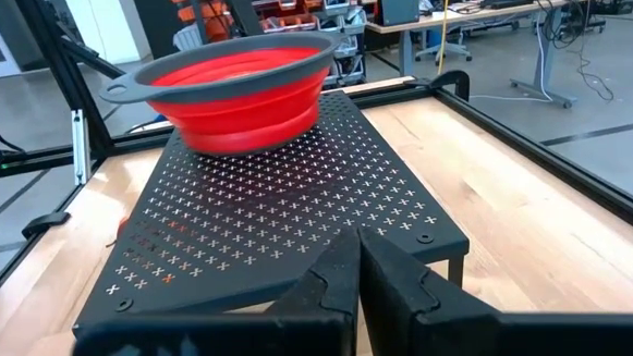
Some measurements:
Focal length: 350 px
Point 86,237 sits 19.4 inches from the camera.
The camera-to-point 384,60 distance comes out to 147.3 inches.
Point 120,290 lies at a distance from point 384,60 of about 152.4 inches.
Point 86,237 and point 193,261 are 14.8 inches apart.
